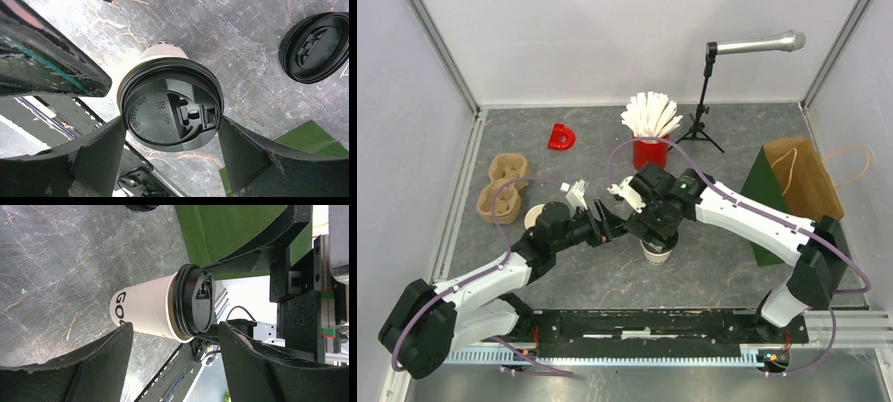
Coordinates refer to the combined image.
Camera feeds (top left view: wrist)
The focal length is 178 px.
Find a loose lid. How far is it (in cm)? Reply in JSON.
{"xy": [315, 47], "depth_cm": 23.4}
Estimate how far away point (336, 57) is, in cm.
24.6
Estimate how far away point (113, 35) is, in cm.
23.4
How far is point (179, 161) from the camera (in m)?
0.371
